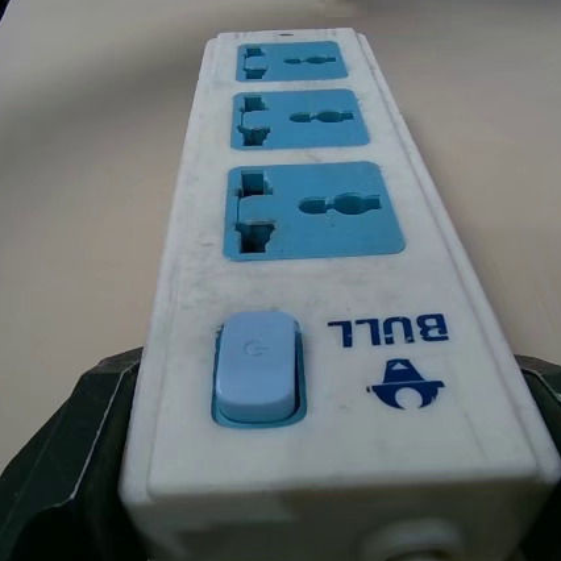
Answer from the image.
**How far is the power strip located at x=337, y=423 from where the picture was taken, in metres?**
0.064 m.

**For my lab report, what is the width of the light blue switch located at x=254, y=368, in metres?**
0.010 m.

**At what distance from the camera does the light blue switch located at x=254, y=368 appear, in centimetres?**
6.7 cm.

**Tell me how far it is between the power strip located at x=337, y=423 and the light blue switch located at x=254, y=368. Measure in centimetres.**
1.3 cm.

